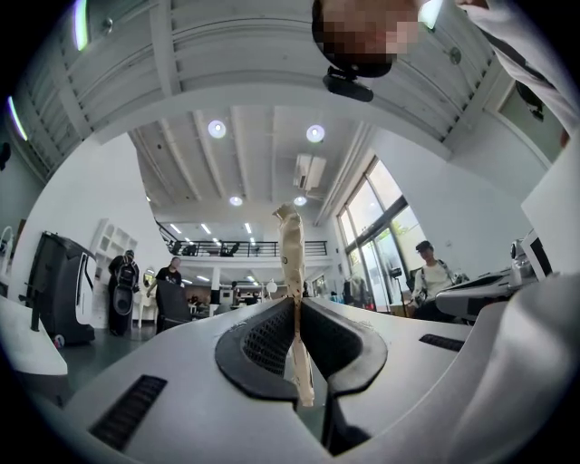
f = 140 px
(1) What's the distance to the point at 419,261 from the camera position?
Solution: 7.8 ft, roughly.
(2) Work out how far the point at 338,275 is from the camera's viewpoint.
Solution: Looks like 18.0 ft.
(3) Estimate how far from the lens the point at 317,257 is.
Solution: 20.3 ft or so.
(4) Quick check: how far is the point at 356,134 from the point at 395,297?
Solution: About 15.2 ft, straight-line.
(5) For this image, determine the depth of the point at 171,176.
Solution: The depth is 15.6 ft.
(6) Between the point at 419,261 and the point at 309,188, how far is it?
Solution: roughly 14.8 ft
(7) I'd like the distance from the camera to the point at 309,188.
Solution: The point at 309,188 sits about 18.1 ft away.
